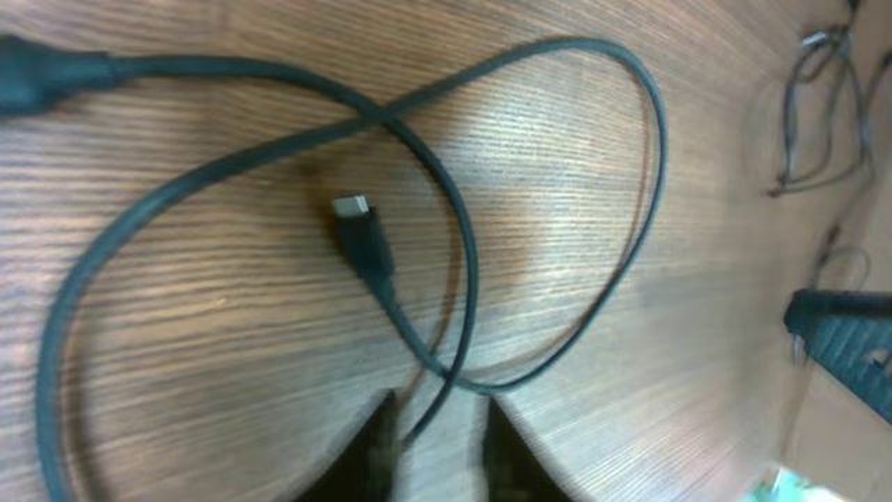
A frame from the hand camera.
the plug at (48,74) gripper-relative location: left 7.2 centimetres, up 6.5 centimetres and forward 1.6 centimetres
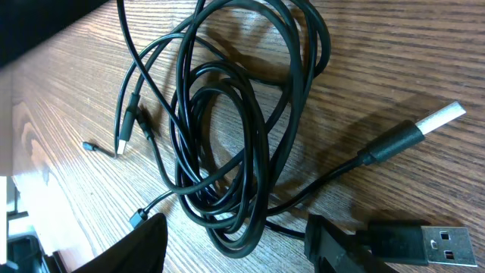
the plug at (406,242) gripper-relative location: right 6.1 centimetres, down 0.2 centimetres and back 0.6 centimetres
